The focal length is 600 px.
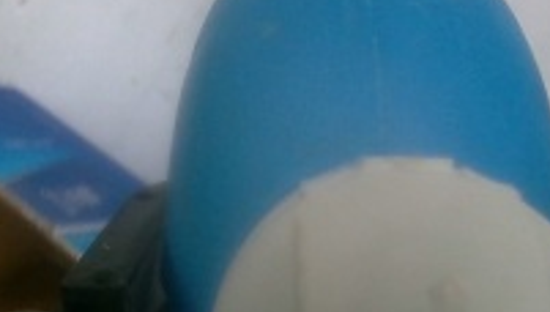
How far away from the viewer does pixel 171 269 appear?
3.25 inches

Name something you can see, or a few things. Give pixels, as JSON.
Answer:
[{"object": "bottle", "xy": [359, 132]}]

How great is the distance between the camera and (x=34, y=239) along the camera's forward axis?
0.382 meters

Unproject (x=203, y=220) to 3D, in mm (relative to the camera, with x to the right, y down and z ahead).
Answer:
(-9, 8, 77)

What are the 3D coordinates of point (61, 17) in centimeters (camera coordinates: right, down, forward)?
(-15.6, -10.0, 45.0)

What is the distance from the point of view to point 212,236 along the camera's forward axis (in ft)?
0.245

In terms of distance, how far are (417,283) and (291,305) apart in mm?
12

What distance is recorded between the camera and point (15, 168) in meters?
0.319

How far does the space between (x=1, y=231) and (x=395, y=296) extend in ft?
1.092

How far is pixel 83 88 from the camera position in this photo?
450 millimetres

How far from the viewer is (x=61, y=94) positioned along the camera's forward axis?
453 mm

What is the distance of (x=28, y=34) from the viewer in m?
0.454

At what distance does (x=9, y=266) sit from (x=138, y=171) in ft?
0.378

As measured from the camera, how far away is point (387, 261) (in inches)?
2.23

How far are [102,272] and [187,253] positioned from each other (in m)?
0.011
